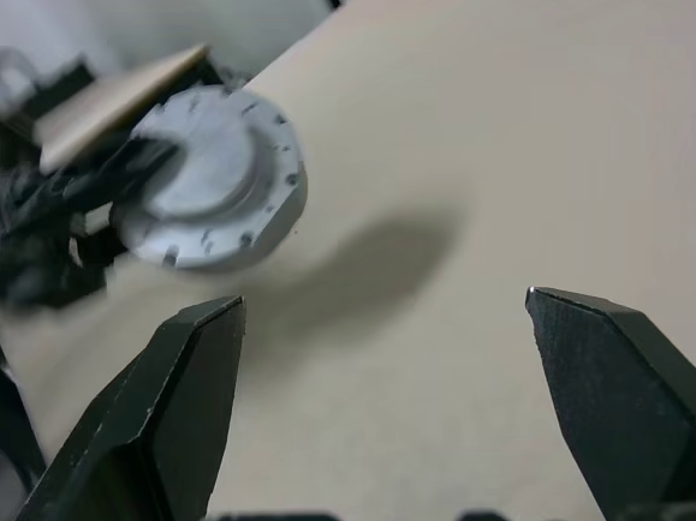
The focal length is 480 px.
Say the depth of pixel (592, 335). 3.2 inches
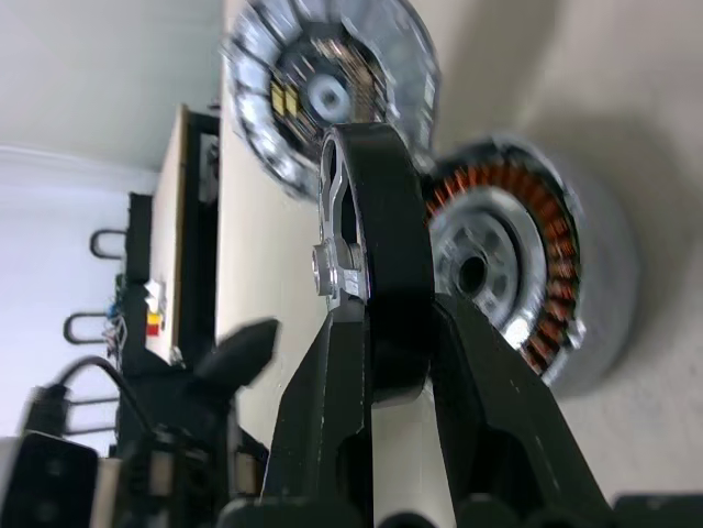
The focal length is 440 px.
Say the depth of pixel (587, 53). 5.7 inches
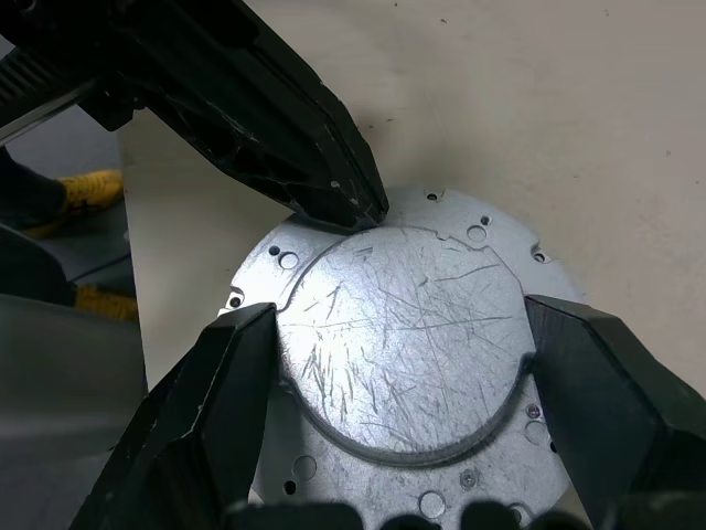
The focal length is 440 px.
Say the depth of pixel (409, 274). 4.0 inches
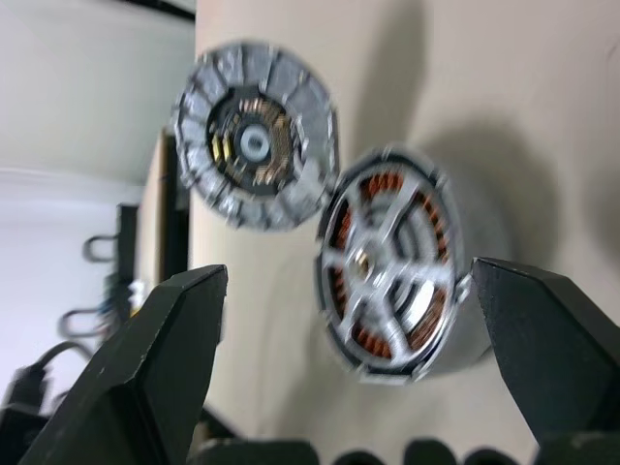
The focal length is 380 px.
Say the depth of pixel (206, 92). 7.1 inches
